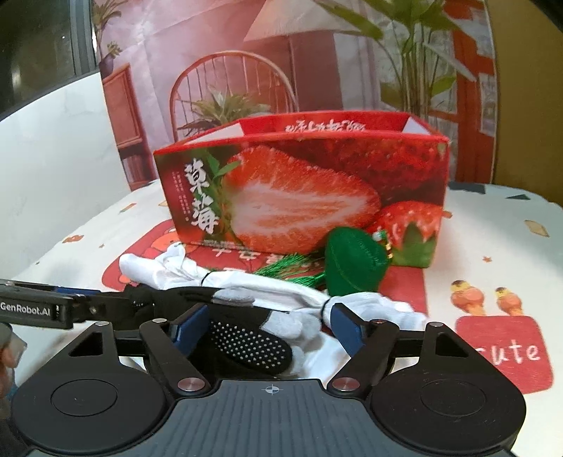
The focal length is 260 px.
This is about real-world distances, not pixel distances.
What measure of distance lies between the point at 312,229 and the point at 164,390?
22.8 cm

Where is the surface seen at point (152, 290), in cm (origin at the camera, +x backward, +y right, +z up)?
(-19.9, -9.8, -3.8)

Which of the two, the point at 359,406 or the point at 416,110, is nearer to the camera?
the point at 359,406

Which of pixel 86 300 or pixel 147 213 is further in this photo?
pixel 147 213

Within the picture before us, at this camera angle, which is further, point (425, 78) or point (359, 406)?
point (425, 78)

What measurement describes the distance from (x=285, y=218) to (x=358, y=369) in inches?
8.41

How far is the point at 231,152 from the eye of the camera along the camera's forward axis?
24.4 cm

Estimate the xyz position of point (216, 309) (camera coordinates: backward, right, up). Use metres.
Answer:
(-0.173, -0.037, -0.044)

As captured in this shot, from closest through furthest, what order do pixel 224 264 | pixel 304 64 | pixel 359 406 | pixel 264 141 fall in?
pixel 359 406 < pixel 264 141 < pixel 224 264 < pixel 304 64

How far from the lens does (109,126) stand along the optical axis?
1.000m

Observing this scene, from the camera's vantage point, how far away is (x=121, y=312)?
0.595ft

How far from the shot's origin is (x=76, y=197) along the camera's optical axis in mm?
1005

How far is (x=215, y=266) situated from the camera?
296mm

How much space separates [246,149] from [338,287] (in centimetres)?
15.1

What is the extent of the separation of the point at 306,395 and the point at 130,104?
3.441 ft

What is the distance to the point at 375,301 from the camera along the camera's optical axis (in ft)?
0.560

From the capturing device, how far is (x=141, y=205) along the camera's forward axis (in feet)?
1.697

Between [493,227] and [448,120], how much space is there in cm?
35.8

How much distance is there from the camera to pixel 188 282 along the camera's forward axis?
0.782ft

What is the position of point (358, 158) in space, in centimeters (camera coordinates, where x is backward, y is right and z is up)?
(-20.7, 7.5, 7.4)

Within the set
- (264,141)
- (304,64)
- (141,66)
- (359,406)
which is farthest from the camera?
(141,66)

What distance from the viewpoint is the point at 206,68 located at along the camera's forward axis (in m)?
0.628

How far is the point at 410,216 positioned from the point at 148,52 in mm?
925
